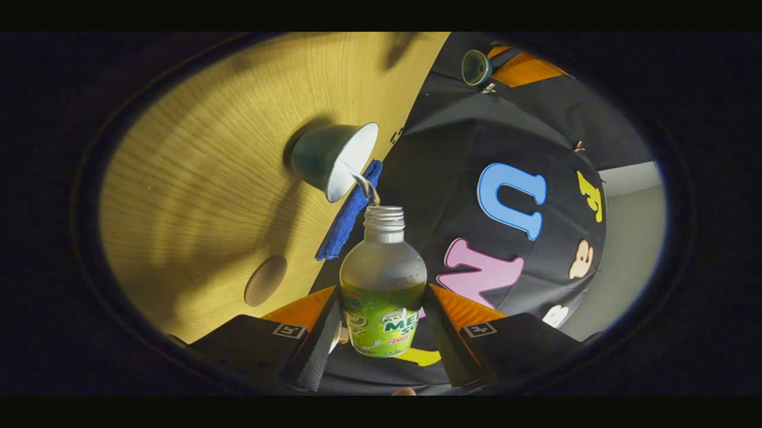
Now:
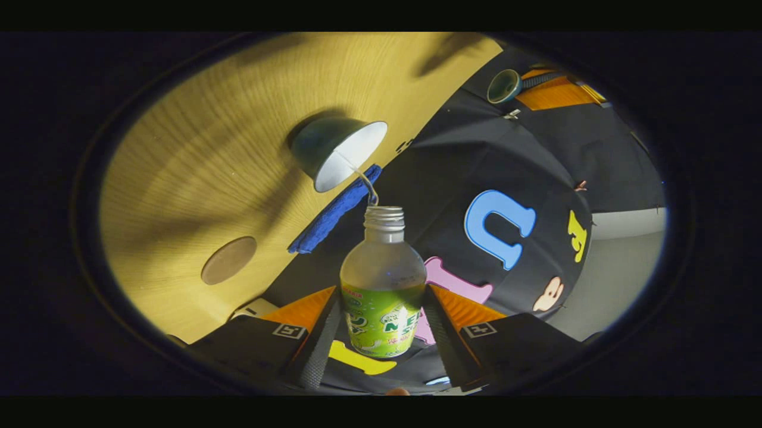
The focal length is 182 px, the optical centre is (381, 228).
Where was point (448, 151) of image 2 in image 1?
[442, 133]
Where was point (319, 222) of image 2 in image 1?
[338, 227]
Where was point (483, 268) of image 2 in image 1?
[509, 242]
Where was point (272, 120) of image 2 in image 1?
[262, 142]
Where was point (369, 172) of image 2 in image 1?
[371, 169]
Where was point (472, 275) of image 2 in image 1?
[500, 251]
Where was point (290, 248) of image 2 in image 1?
[318, 256]
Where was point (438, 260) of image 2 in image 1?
[463, 241]
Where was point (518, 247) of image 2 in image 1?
[537, 215]
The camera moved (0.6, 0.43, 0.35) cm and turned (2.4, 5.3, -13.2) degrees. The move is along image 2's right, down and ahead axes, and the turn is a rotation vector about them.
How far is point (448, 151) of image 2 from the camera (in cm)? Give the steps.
Same point in image 1: (442, 133)
Lens distortion: too large to triangulate
Depth: about 57.9 cm
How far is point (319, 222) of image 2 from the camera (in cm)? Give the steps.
Same point in image 1: (338, 227)
Lens distortion: small
With the camera's turn undone = (338, 227) rotated by (-2.4, -5.3, 13.2) degrees = (320, 223)
Shift in x = 320 - 319 = 1 px, too small to triangulate
Depth: about 39.7 cm
